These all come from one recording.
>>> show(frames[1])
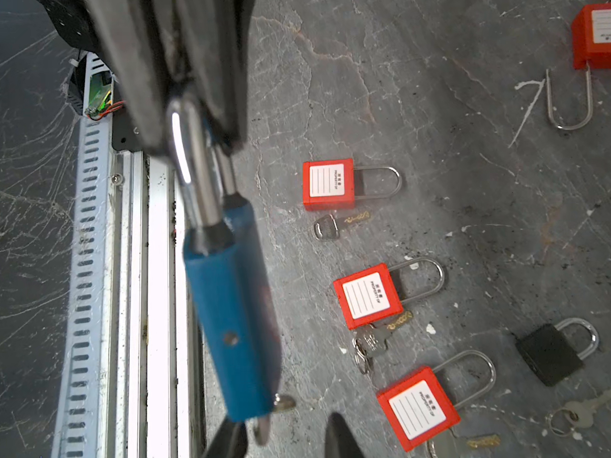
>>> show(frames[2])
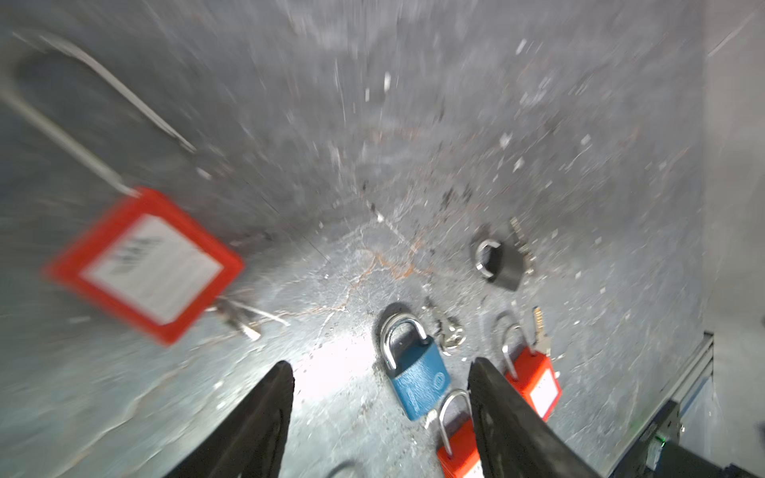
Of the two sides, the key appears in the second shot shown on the right.
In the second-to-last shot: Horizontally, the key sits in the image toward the right.
